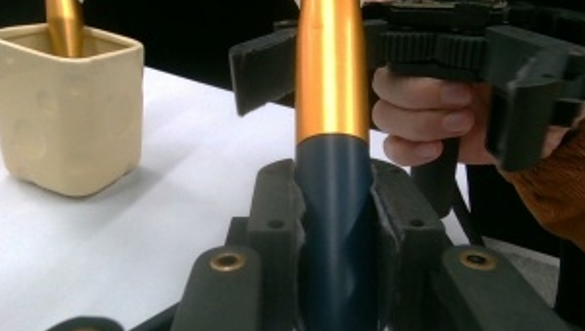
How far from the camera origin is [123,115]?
312mm

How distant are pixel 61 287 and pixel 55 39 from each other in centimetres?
18.4

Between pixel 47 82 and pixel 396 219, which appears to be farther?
pixel 47 82

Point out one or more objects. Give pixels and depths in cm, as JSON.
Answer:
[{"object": "makeup brush", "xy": [330, 60], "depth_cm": 9.0}, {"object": "cream square cup", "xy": [66, 111], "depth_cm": 27.4}]

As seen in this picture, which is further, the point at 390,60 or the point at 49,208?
the point at 49,208

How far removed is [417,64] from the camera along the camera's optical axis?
187 millimetres

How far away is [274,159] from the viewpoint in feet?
1.42

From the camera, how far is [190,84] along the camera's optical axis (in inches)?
22.90

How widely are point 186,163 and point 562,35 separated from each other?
0.31 meters

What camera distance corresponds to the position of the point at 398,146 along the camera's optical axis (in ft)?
0.69

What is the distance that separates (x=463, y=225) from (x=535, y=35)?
0.833ft

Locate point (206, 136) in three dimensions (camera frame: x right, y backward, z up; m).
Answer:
(-0.092, -0.447, 0.031)

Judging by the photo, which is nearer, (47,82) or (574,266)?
(47,82)

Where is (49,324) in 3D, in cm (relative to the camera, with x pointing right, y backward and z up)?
(-12.8, -21.8, -8.4)

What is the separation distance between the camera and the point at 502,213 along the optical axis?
4.593 feet

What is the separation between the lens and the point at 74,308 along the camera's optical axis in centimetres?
23.0

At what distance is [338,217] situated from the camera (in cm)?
7.8

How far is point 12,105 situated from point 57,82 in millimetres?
45
